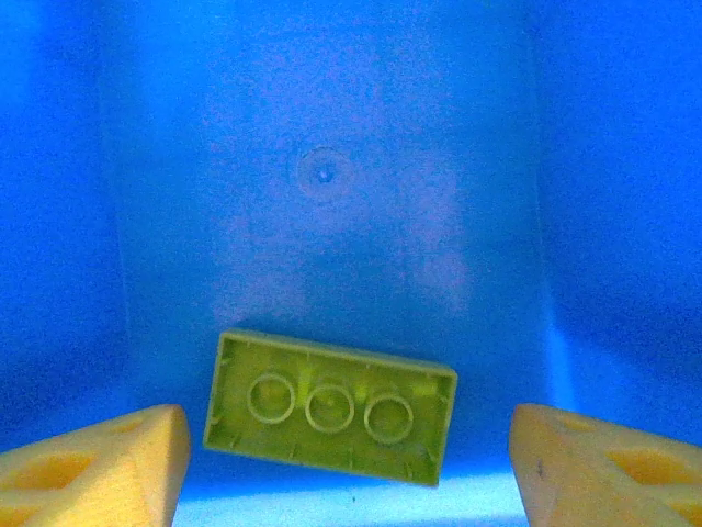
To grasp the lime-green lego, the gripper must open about 3.2 centimeters.
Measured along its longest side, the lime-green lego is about 6.0 centimeters.
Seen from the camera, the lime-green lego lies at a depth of 11.0 centimeters.
